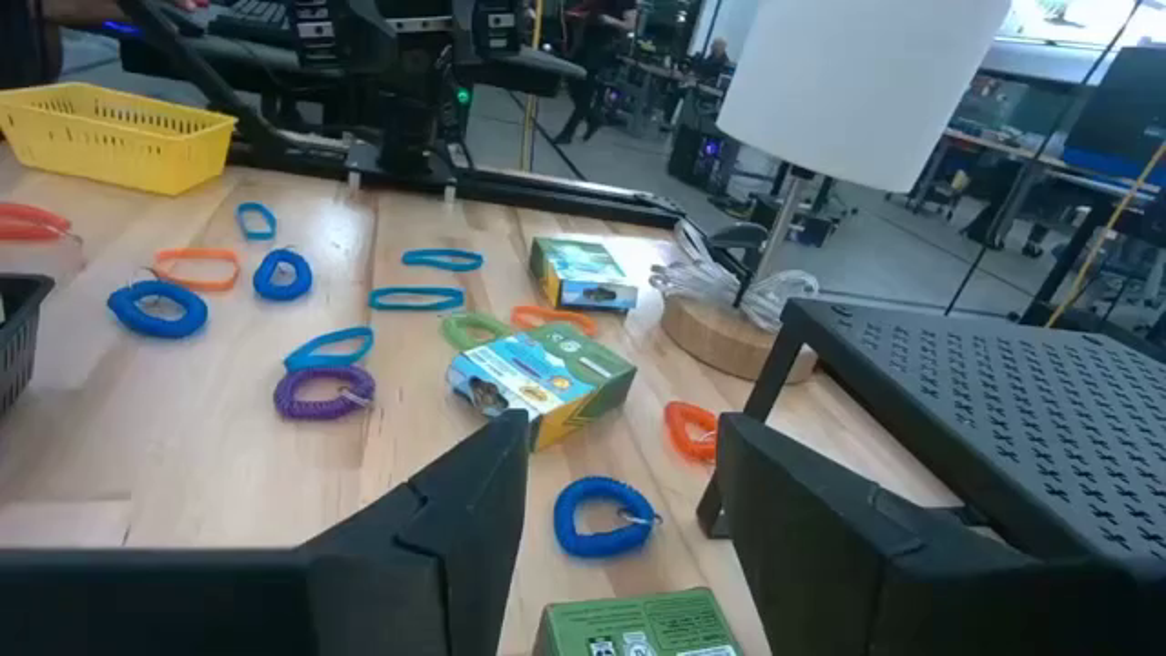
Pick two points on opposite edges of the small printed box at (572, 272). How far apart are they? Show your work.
Physical size ≈ 8.5 cm
Opposite edges: (532, 271), (623, 274)
Size in pixels = √((623 - 532)² + (274 - 271)²) = 91 px
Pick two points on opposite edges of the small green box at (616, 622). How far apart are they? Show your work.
Physical size ≈ 7.3 cm
Opposite edges: (542, 622), (726, 622)
Size in pixels = 726 - 542 = 184 px
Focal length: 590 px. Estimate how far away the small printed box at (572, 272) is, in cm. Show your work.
Depth = focal length · physical size / size in pixels = 590 · 8.5 / 91 = 55.1 cm
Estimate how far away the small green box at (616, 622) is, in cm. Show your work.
Depth = focal length · physical size / size in pixels = 590 · 7.3 / 184 = 23.4 cm
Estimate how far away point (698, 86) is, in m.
4.45
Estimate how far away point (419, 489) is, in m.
0.07
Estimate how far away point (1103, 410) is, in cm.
22.6
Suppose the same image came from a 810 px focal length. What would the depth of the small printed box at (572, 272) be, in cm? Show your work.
Depth = focal length · physical size / size in pixels = 810 · 8.5 / 91 = 75.7 cm
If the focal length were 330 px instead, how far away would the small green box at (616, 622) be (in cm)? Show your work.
Depth = focal length · physical size / size in pixels = 330 · 7.3 / 184 = 13.1 cm
